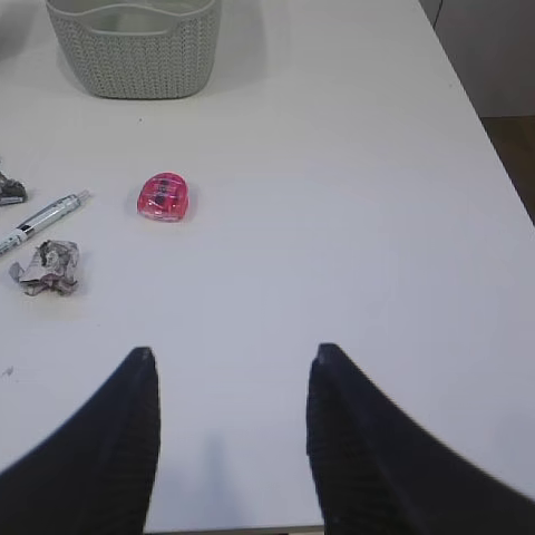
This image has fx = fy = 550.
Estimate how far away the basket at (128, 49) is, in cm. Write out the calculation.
Actual size ≈ 13.4 cm
Opposite edges: (62, 49), (214, 49)
Size in pixels = 214 - 62 = 152 px
Depth = focal length · actual size / size in pixels = 550 · 13.4 / 152 = 48.5 cm
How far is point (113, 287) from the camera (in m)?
0.394
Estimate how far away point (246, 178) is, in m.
0.465
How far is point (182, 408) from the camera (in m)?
0.339
